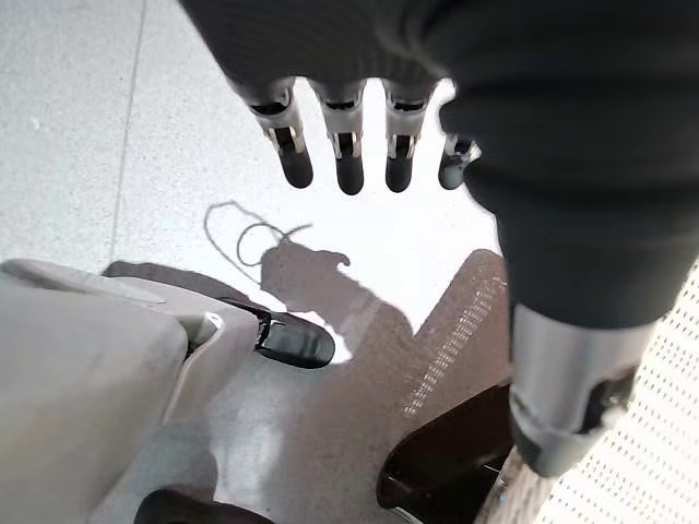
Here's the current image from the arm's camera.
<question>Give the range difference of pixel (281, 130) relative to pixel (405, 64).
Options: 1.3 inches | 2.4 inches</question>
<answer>2.4 inches</answer>
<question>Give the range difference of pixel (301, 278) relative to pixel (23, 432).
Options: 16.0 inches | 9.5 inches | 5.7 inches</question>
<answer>16.0 inches</answer>
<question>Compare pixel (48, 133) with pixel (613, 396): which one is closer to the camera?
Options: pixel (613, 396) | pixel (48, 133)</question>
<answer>pixel (613, 396)</answer>
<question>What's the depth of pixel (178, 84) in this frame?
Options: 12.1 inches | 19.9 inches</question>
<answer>19.9 inches</answer>
